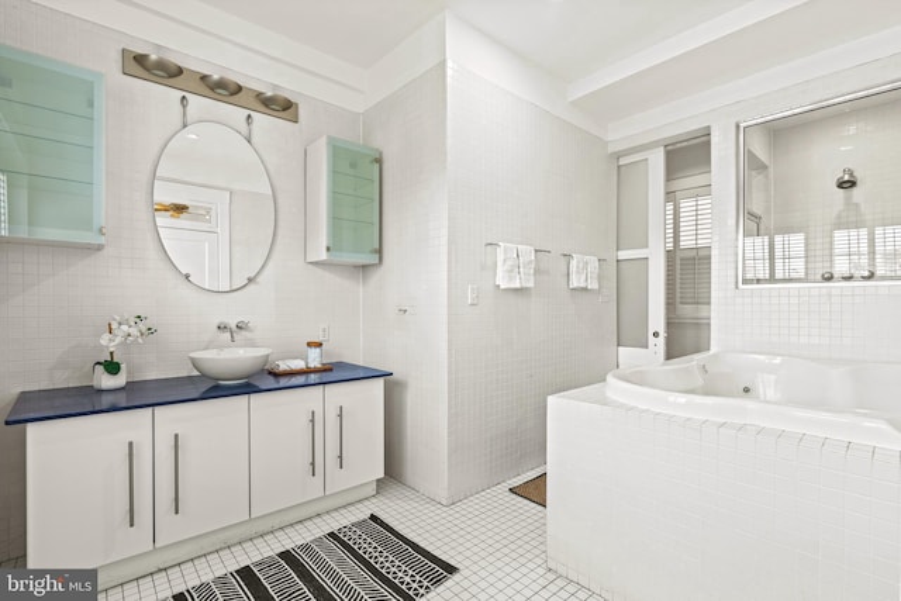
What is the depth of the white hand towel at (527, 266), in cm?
275.8
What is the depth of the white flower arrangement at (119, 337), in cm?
198.0
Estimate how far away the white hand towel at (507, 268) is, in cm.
265.6
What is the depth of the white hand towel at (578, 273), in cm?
317.2
